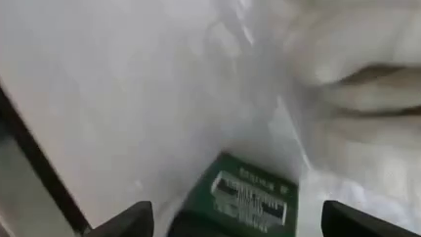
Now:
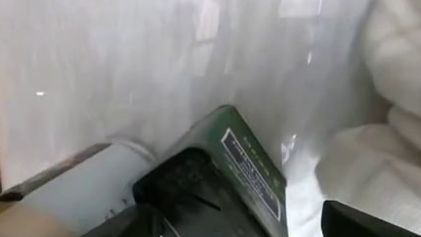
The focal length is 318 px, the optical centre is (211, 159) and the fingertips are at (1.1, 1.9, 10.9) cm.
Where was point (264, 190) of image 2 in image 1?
[266, 205]
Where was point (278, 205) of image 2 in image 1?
[285, 208]
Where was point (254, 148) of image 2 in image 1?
[253, 173]
